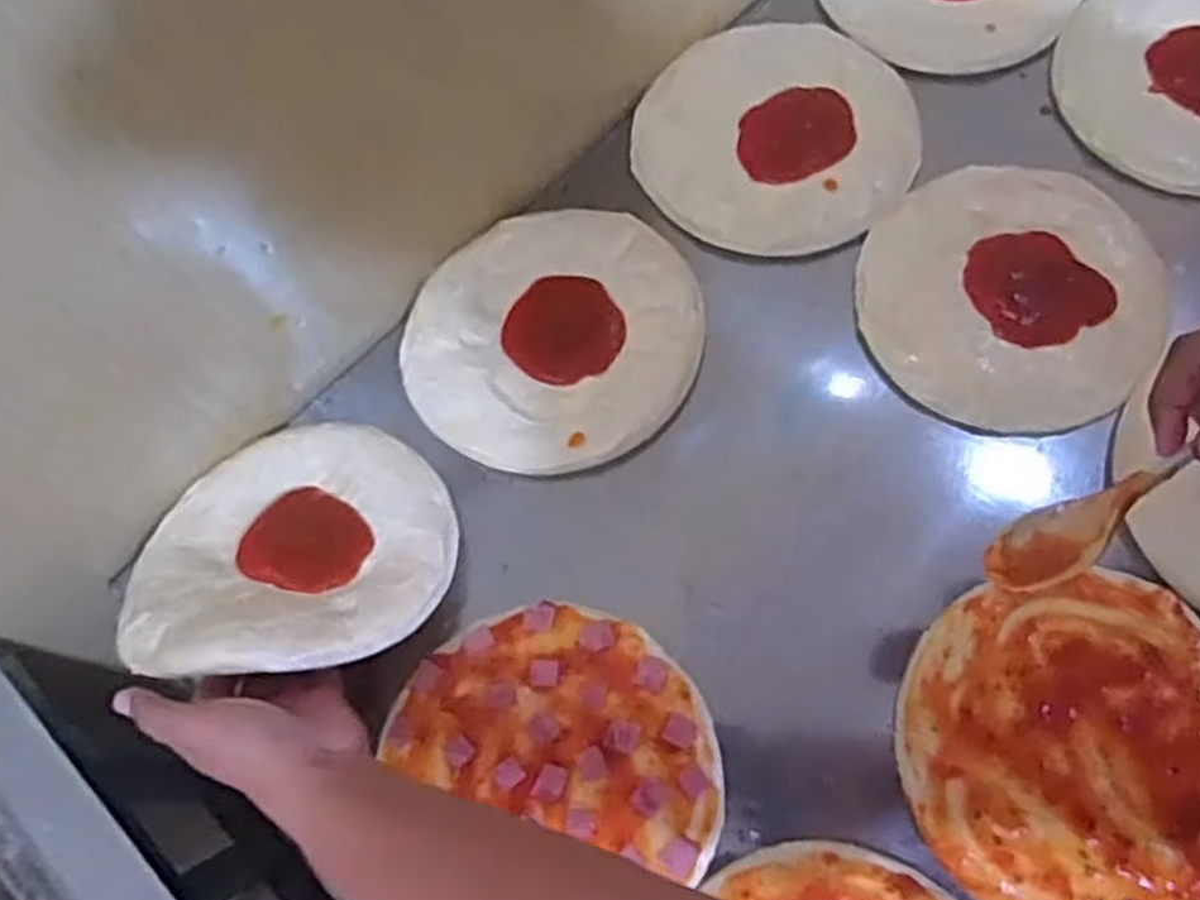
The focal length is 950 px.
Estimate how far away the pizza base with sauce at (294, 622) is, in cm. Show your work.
Opposite edges: (131, 567), (457, 567)
Physical size: about 19.6 cm
Size in pixels = 457 - 131 = 326 px
Depth = focal length * physical size / size in pixels = 950 * 19.6 / 326 = 57.1 cm
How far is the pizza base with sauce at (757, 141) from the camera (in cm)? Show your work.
Opposite edges: (630, 141), (922, 141)
Physical size: about 21.2 cm
Size in pixels = 922 - 630 = 292 px
Depth = focal length * physical size / size in pixels = 950 * 21.2 / 292 = 69.0 cm
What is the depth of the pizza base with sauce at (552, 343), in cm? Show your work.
Opposite edges: (399, 343), (705, 343)
Physical size: about 20.4 cm
Size in pixels = 705 - 399 = 306 px
Depth = focal length * physical size / size in pixels = 950 * 20.4 / 306 = 63.3 cm
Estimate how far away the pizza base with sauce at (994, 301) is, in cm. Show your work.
Opposite edges: (854, 301), (1171, 301)
Physical size: about 21.0 cm
Size in pixels = 1171 - 854 = 317 px
Depth = focal length * physical size / size in pixels = 950 * 21.0 / 317 = 62.9 cm
